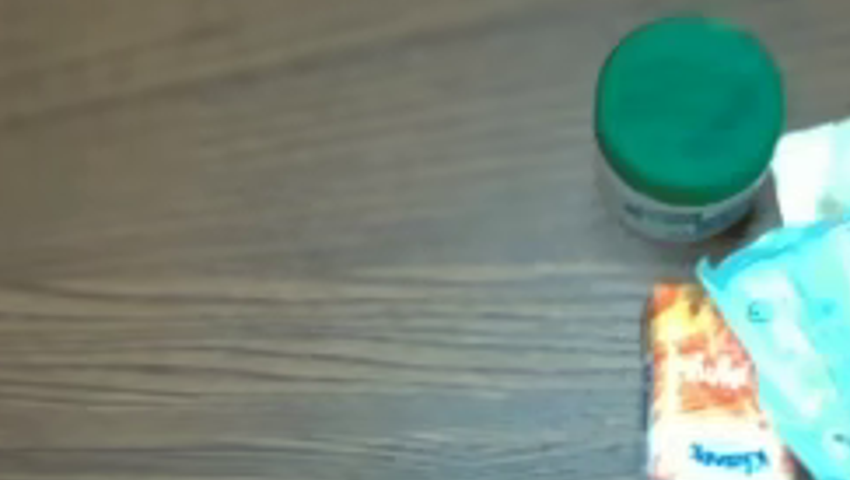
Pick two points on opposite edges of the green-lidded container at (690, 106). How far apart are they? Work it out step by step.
Actual span: about 6.1 cm
Edge pixels: (596, 129), (778, 129)
Apparent span = 778 - 596 = 182 px
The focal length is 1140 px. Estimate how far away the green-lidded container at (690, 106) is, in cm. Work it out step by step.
Distance = focal length * actual span / apparent span = 1140 * 6.1 / 182 = 38.2 cm
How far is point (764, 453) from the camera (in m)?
0.409
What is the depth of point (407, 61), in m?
0.507
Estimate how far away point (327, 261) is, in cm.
48.6
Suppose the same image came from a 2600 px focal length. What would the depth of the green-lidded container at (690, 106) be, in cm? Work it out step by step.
Distance = focal length * actual span / apparent span = 2600 * 6.1 / 182 = 87.1 cm
